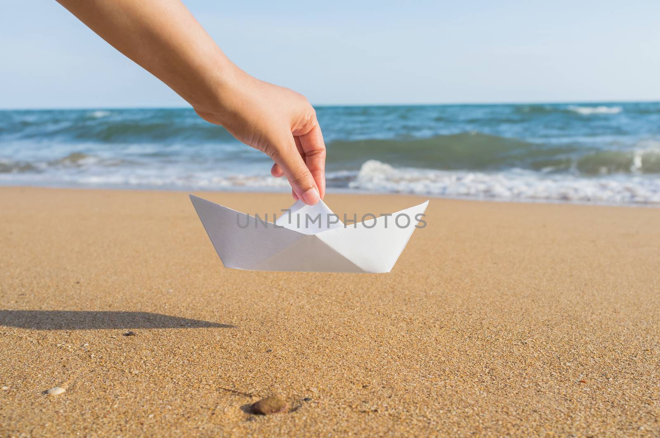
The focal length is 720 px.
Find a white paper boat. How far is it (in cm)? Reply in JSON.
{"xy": [307, 238], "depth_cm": 60.6}
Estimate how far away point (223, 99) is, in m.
0.529
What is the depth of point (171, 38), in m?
0.488
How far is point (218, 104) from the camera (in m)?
0.533
